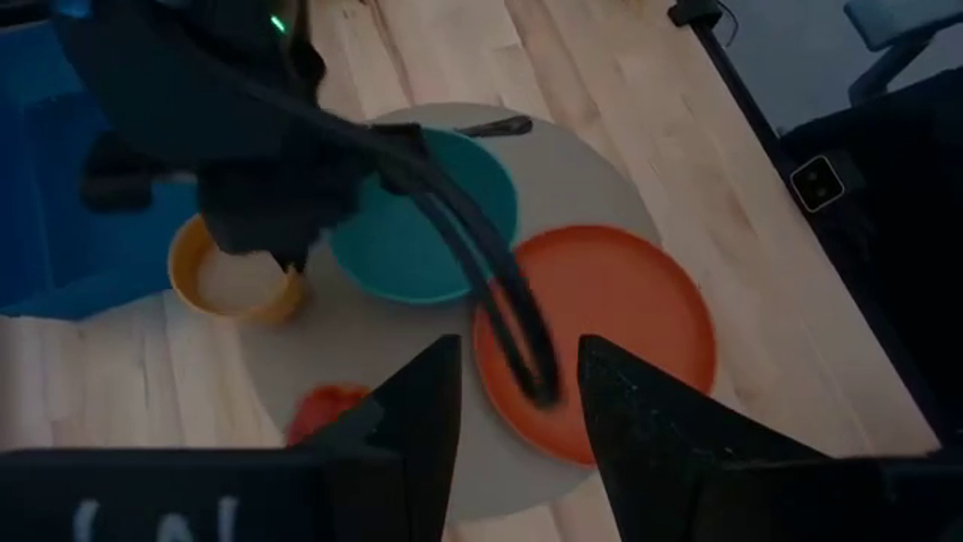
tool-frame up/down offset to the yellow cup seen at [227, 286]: down 7.6 centimetres
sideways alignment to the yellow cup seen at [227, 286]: left 20.3 centimetres
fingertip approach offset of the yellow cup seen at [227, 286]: 24.0 centimetres
